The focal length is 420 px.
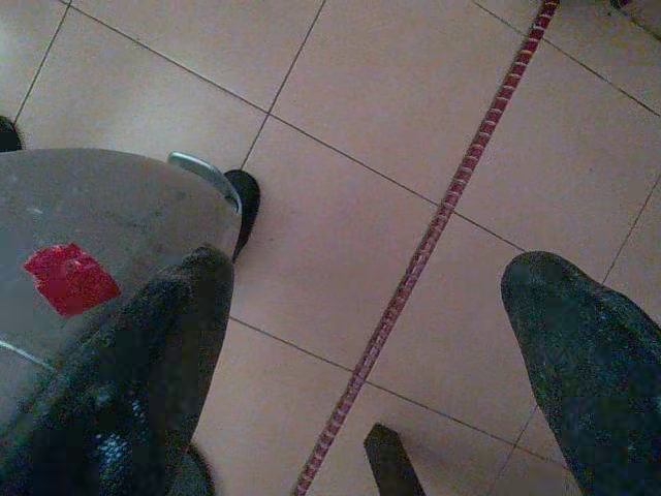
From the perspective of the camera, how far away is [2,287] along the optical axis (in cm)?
9.7

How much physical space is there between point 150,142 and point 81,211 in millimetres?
527

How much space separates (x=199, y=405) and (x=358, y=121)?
589 mm

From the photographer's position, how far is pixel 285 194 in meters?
0.634

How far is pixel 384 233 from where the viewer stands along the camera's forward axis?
664 mm

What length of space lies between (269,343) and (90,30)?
517 millimetres

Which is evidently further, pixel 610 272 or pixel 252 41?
pixel 610 272

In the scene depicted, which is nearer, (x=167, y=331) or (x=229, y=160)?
(x=167, y=331)

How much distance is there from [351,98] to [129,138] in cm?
32.5

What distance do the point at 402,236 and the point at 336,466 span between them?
40.8 cm

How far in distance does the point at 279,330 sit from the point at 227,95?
0.363 metres

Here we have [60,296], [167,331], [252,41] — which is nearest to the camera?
[167,331]

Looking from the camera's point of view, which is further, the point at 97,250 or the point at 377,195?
the point at 377,195

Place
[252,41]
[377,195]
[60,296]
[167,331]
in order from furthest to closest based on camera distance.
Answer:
[377,195]
[252,41]
[60,296]
[167,331]

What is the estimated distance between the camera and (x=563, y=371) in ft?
0.254

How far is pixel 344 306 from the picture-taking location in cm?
67.1

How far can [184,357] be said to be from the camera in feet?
0.234

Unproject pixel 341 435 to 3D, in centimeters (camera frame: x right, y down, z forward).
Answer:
(2.0, 32.5, 70.5)

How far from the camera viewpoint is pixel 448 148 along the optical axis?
2.132 feet

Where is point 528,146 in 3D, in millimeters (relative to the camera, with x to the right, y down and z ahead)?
(317, -155, 663)

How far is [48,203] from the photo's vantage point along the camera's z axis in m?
0.120

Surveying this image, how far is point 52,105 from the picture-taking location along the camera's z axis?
0.575 m

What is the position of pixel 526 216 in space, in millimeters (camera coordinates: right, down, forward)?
(322, -44, 681)
